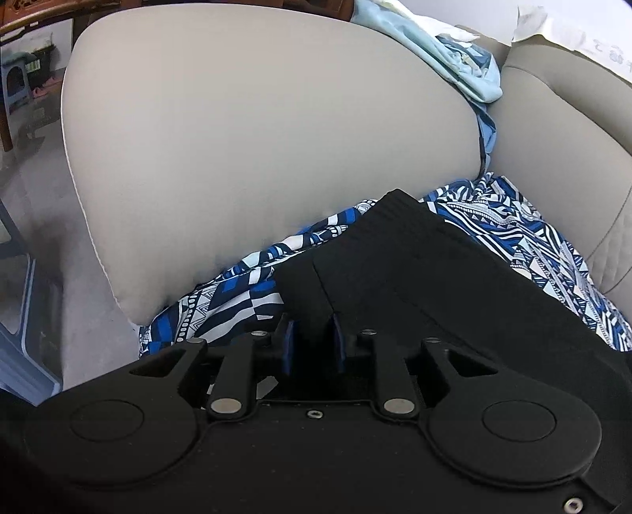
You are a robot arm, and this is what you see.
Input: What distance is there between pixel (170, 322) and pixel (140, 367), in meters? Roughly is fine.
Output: 0.09 m
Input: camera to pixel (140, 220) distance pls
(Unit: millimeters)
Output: 145 mm
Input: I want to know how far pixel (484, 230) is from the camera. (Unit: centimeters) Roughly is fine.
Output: 31 cm
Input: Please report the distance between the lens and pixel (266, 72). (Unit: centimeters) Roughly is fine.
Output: 20 cm
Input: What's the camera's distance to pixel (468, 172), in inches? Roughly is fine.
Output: 16 in
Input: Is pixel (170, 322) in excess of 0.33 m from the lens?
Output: no
